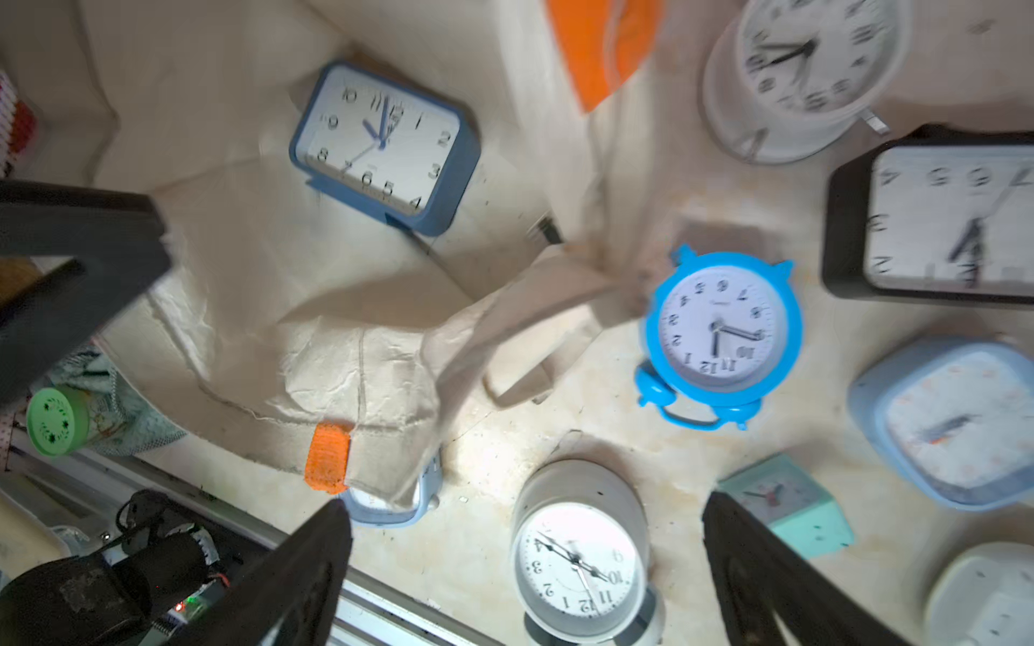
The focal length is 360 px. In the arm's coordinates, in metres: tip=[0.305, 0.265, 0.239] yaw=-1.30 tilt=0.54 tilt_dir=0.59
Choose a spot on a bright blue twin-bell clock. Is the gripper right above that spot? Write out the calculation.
Bright blue twin-bell clock: at (722, 329)
Spot straight below the gripper: (570, 393)
Error right in the image ≈ 0.113 m
Error up in the image ≈ 0.052 m
Image right, in the arm's axes = (cos(yaw), sin(yaw)) = (cos(-1.30), sin(-1.30)) = (0.267, -0.964)
Image up, in the arm's axes = (-sin(yaw), cos(yaw)) = (0.964, 0.267)
Move = error right * image right + error up * image up = 0.113 * (0.267, -0.964) + 0.052 * (0.964, 0.267) = (0.080, -0.095) m
New position = tip + move = (0.305, 0.265) + (0.080, -0.095) = (0.385, 0.170) m
Distance to move = sqrt(0.080^2 + (-0.095)^2) = 0.124 m
Lined up (within 0.02 m)? 0.124 >= 0.02, so no
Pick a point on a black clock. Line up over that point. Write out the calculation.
Black clock: at (940, 218)
Spot straight below the gripper: (570, 393)
Error right in the image ≈ 0.245 m
Error up in the image ≈ 0.121 m
Image right, in the arm's axes = (cos(yaw), sin(yaw)) = (cos(-1.30), sin(-1.30)) = (0.267, -0.964)
Image up, in the arm's axes = (-sin(yaw), cos(yaw)) = (0.964, 0.267)
Move = error right * image right + error up * image up = 0.245 * (0.267, -0.964) + 0.121 * (0.964, 0.267) = (0.182, -0.204) m
New position = tip + move = (0.305, 0.265) + (0.182, -0.204) = (0.487, 0.061) m
Distance to move = sqrt(0.182^2 + (-0.204)^2) = 0.273 m
Already lined up (within 0.02 m)? 0.273 >= 0.02, so no
